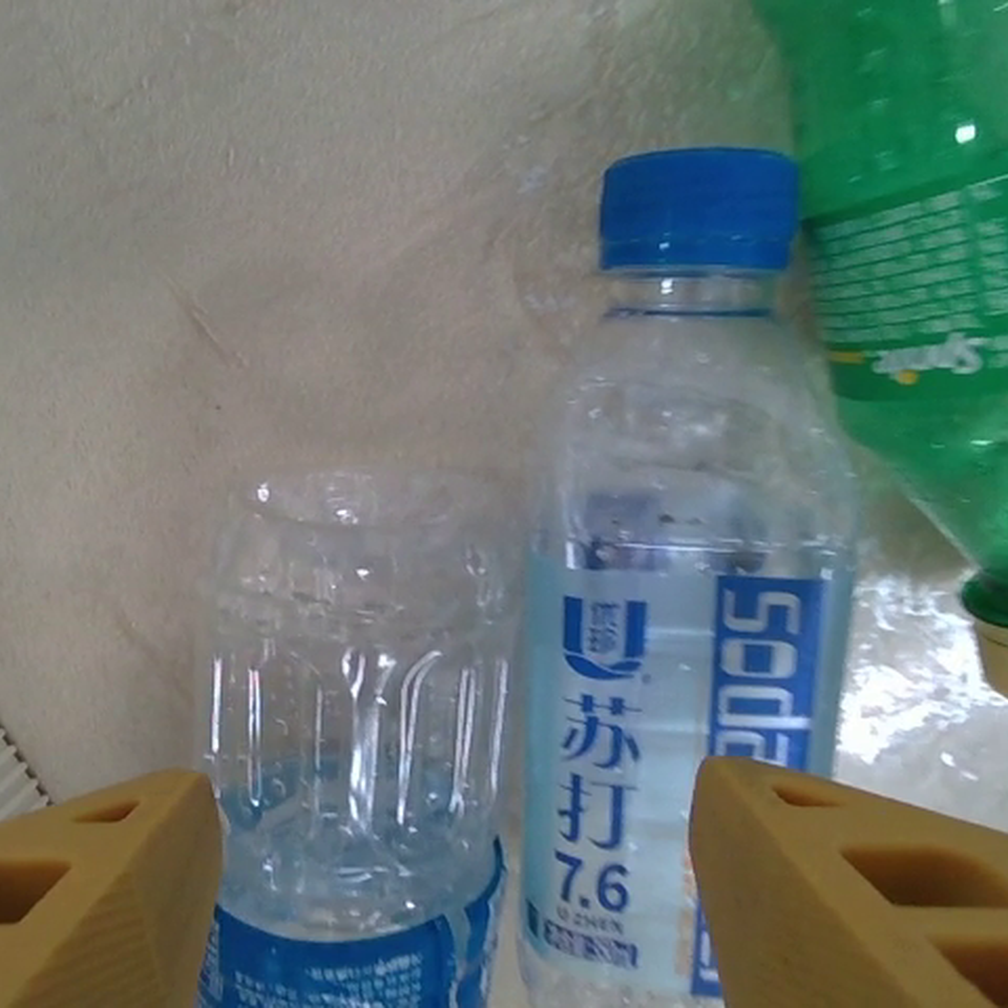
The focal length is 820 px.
Query: Splitting the picture with one vertical line so the green Sprite bottle at (960, 120) and the blue cap at (698, 204) land on different sides, which side gets the blue cap at (698, 204): right or left?
Result: left
Query: Pushing the green Sprite bottle at (960, 120) in a straight line until it touches the blue cap at (698, 204): which way does the green Sprite bottle at (960, 120) travel in the camera's view, right or left?
Result: left
